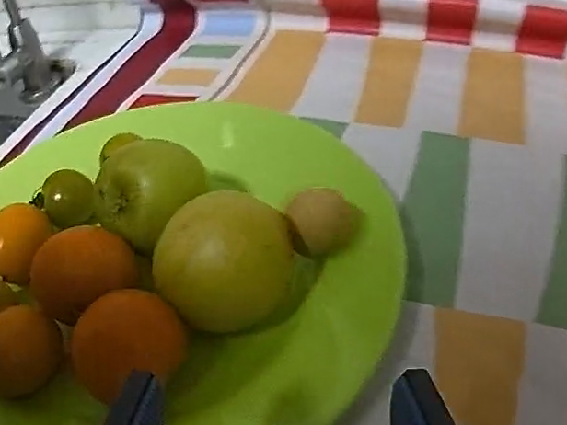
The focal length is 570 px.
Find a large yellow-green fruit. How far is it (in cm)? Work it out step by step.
Position in the image: (225, 255)
Edge pixels: (177, 310), (276, 210)
Size in the image = sqrt((276 - 177)^2 + (310 - 210)^2) = 141 px
True size ≈ 4.8 cm
Depth = focal length * true size / size in the image = 570 * 4.8 / 141 = 19.4 cm
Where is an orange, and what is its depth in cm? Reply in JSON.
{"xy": [128, 329], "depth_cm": 17.4}
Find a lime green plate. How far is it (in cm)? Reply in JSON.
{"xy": [250, 400], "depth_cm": 18.1}
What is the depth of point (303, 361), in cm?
18.8
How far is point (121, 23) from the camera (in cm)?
44.4
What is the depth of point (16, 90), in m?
0.42
